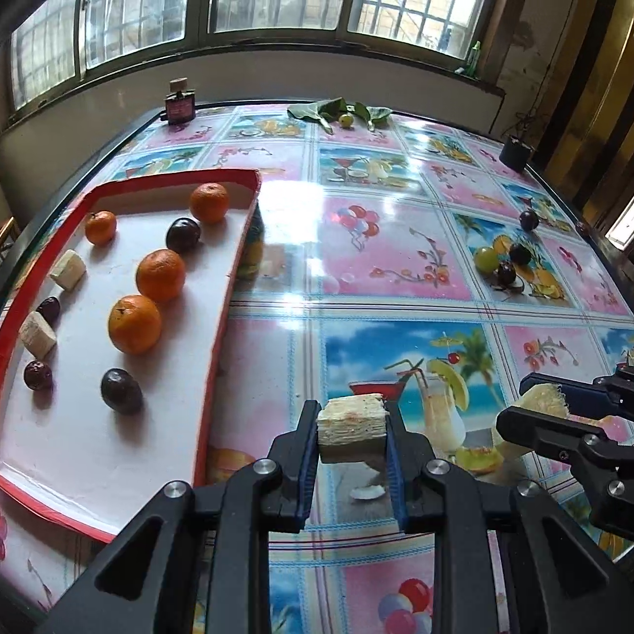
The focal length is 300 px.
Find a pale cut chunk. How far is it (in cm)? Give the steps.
Position in the image: (353, 423)
Endpoints: (318, 429), (385, 426)
Size in pixels = √((385 - 318)² + (429 - 426)²) = 67 px
Real size ≈ 2.4 cm
Distance from the camera = focal length × real size / size in pixels = 300 × 2.4 / 67 = 10.7 cm
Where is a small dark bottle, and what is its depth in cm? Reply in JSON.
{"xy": [181, 100], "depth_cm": 35.8}
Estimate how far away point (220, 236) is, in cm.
22.7
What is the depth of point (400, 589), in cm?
11.2
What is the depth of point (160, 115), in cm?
37.5
